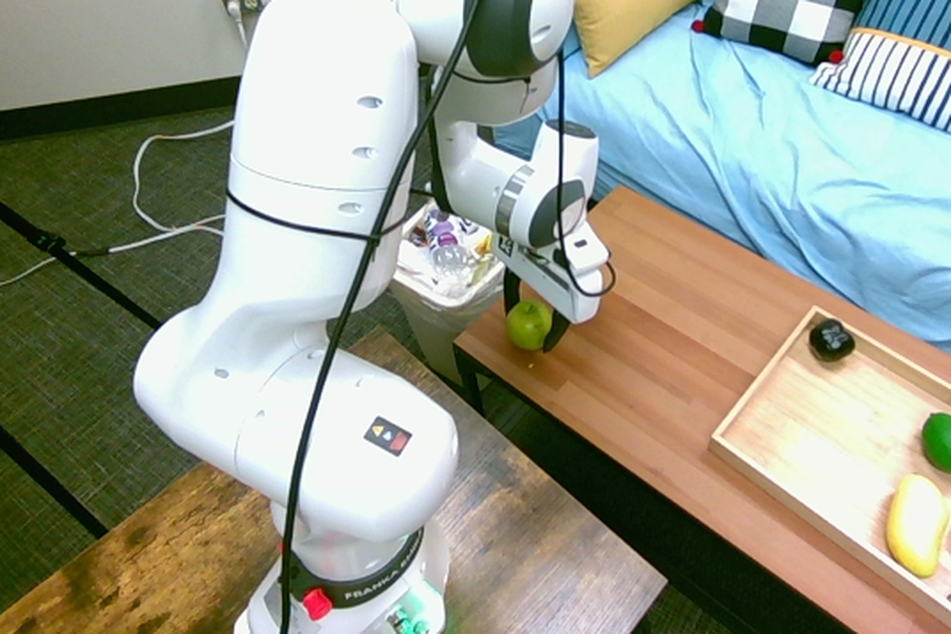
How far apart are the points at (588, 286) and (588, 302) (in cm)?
2.6
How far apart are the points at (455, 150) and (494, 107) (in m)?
0.152
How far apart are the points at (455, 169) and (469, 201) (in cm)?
4.4
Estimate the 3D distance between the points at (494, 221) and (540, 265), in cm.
16.8
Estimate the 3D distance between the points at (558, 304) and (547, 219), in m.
0.202
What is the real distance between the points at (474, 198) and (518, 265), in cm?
21.3
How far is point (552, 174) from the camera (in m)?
0.835
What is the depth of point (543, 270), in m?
0.987
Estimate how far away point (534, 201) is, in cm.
81.7
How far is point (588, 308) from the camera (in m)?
0.956
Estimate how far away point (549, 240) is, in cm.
83.9
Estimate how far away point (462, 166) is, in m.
0.826
